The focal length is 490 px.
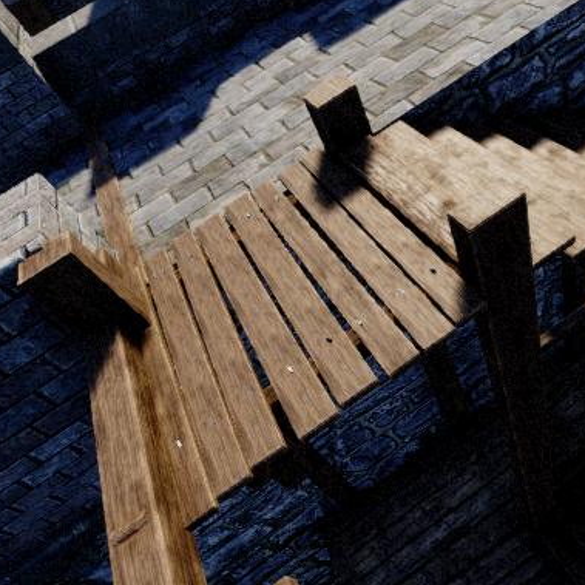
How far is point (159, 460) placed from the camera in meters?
2.75

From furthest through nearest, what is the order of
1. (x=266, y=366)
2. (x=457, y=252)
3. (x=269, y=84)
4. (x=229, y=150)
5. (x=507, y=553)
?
(x=507, y=553) → (x=269, y=84) → (x=229, y=150) → (x=266, y=366) → (x=457, y=252)

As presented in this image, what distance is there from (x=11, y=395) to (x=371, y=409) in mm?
4521

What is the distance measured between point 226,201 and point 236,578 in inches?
259

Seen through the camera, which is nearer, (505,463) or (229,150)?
(229,150)

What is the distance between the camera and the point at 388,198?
3265 mm

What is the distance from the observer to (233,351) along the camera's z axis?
308 centimetres

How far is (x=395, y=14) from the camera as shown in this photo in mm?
5027

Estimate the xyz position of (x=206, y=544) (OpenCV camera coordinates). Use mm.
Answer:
(-1146, 3284, 7304)

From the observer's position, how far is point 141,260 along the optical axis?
4.19 metres

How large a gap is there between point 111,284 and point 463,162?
2550mm

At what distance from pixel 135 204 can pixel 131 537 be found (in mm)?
3190

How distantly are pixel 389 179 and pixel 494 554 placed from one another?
6274 mm

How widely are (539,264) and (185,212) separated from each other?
2890 mm

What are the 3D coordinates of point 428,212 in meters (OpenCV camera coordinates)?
(0.86, -0.52, 3.05)

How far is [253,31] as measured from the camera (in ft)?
20.4

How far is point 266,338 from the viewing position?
3034mm

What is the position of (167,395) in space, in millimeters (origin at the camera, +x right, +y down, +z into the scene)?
(-737, 583, 3089)

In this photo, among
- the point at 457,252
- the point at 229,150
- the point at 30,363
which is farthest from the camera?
the point at 229,150

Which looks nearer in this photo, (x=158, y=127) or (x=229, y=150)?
(x=229, y=150)

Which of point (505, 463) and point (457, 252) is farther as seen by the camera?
point (505, 463)

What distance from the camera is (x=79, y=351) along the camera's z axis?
3.60m

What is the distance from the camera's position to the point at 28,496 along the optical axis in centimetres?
437
